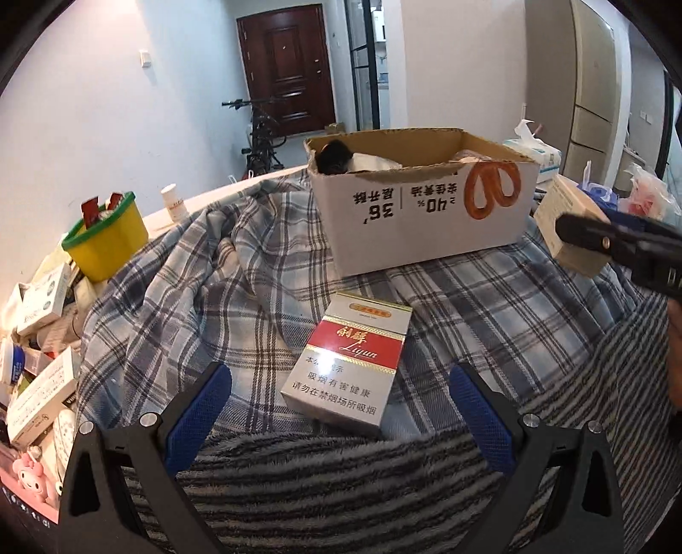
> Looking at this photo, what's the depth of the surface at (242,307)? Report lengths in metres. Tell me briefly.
About 0.200 meters.
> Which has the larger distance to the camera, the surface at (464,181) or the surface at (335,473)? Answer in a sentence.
The surface at (464,181) is further away.
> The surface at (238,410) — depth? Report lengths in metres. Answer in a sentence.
I'd estimate 0.140 meters.
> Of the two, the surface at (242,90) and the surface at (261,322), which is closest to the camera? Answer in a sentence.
That's the surface at (261,322).
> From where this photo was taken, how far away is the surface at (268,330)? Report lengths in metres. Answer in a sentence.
The depth is 0.190 meters.
